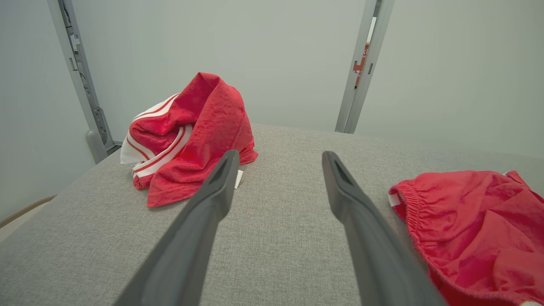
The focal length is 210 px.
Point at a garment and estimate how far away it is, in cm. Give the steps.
Position in the image: (182, 135)
Opposite edges: (132, 170), (244, 106)
Size in the image = sqrt((244 - 132)^2 + (170 - 106)^2) = 129 px
True size ≈ 16.5 cm
Distance from the camera = focal length * true size / size in the image = 210 * 16.5 / 129 = 26.9 cm
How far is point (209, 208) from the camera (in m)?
0.075
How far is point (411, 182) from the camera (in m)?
0.258
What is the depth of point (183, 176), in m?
0.262
